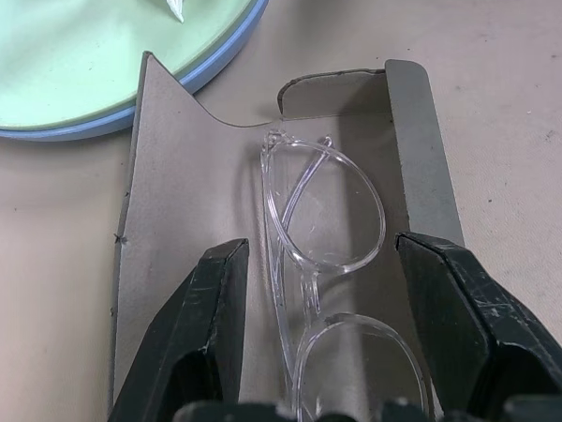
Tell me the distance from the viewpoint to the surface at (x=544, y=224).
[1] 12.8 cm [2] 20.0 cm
[1]
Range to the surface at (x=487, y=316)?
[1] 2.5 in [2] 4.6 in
[1]
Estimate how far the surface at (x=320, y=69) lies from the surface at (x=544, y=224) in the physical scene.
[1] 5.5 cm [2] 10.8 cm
[2]
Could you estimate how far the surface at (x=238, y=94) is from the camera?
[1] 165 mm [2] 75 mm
[1]
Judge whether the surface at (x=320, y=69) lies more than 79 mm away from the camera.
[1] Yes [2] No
[1]
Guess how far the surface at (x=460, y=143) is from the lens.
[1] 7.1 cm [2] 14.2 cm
[2]
